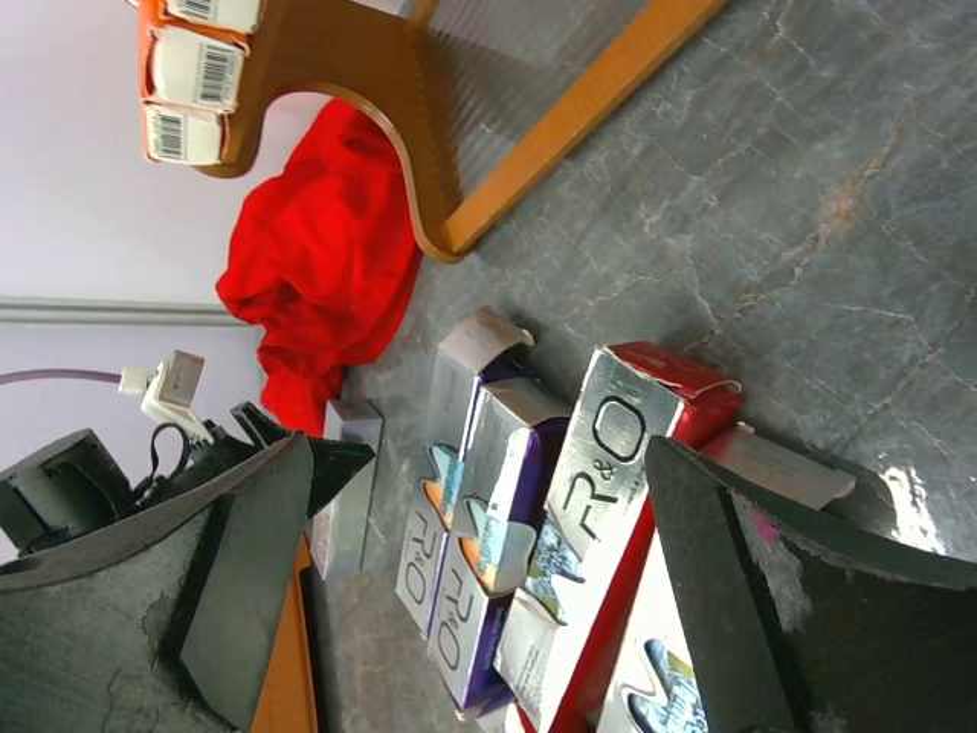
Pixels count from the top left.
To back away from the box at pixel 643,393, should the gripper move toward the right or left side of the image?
left
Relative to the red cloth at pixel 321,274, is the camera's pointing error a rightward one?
yes
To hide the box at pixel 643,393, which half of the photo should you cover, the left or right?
right
